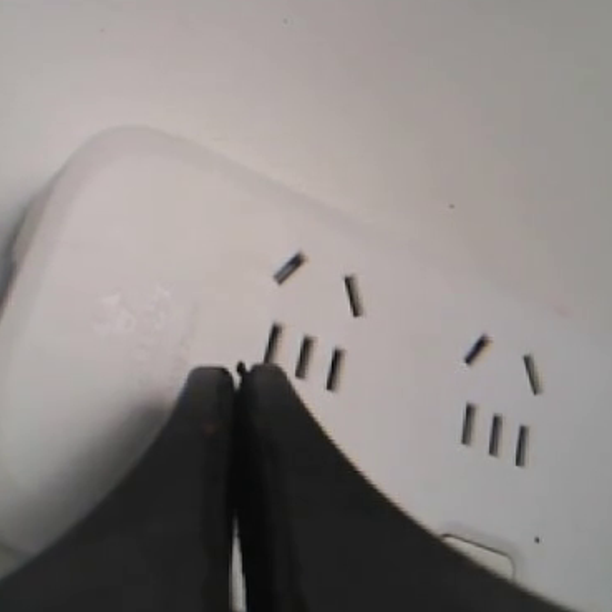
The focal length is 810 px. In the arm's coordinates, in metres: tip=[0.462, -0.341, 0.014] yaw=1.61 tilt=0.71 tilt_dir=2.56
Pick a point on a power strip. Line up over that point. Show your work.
Power strip: pixel (596, 478)
Spot straight below the gripper: (131, 448)
Error right in the image ≈ 0.085 m
Error up in the image ≈ -0.005 m
Image right, in the arm's axes = (cos(yaw), sin(yaw)) = (cos(1.61), sin(1.61)) = (-0.039, 0.999)
Image up, in the arm's axes = (-sin(yaw), cos(yaw)) = (-0.999, -0.039)
Move = error right × image right + error up × image up = 0.085 × (-0.039, 0.999) + (-0.005) × (-0.999, -0.039) = (0.002, 0.085) m
Target = tip + move = (0.462, -0.341) + (0.002, 0.085) = (0.464, -0.256) m
Length of the move = √(0.002² + 0.085²) = 0.085 m
Lined up to begin with (within 0.02 m)? 0.085 ≥ 0.02, so no
